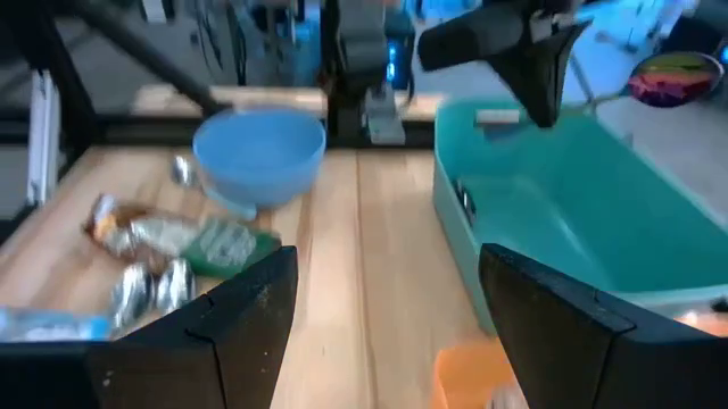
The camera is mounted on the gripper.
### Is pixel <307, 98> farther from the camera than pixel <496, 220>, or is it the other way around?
The farther one is pixel <307, 98>.

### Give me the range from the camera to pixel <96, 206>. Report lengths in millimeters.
I'd say 384 mm.

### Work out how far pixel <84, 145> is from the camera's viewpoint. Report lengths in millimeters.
Roughly 507 mm.

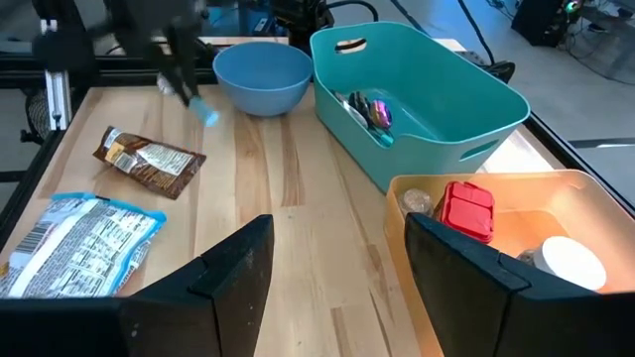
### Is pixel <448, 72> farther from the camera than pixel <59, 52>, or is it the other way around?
The farther one is pixel <448, 72>.

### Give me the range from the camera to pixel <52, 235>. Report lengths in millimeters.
I'd say 272 mm.

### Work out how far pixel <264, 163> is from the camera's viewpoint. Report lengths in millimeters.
Roughly 443 mm.

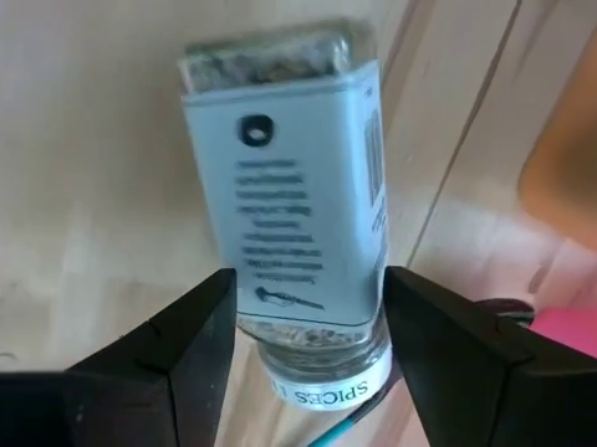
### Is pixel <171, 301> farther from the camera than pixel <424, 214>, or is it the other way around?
The farther one is pixel <424, 214>.

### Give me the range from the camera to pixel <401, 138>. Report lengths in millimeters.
I'd say 157 mm.

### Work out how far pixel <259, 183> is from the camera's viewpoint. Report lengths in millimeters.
Roughly 98 mm.

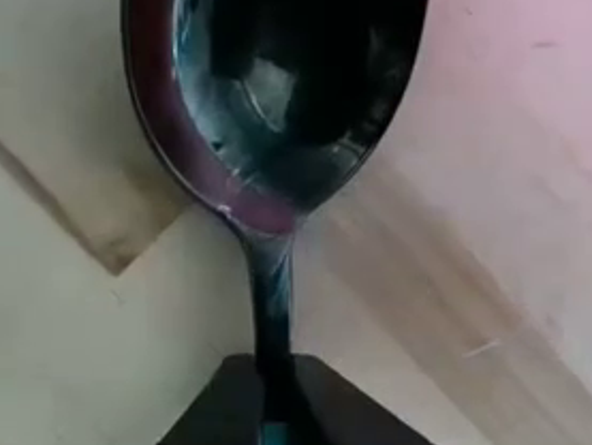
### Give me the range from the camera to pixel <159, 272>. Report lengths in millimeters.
I'd say 107 mm.

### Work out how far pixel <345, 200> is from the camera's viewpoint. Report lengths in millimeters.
Roughly 113 mm.

